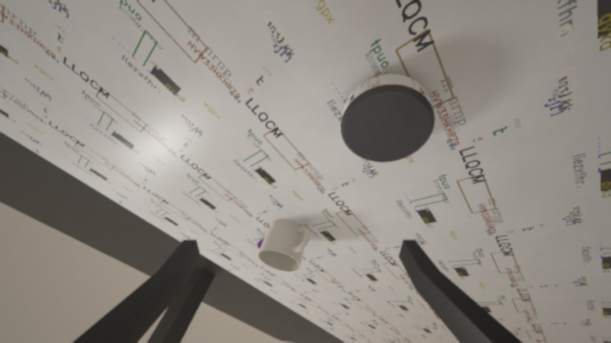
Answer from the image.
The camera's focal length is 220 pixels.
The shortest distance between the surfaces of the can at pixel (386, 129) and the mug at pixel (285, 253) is 19 centimeters.
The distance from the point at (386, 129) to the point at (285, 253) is 26 centimeters.
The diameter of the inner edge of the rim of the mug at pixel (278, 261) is 8 centimeters.
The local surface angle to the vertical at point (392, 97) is 90°.
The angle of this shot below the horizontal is 45°.
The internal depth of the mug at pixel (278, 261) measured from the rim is 6 centimeters.
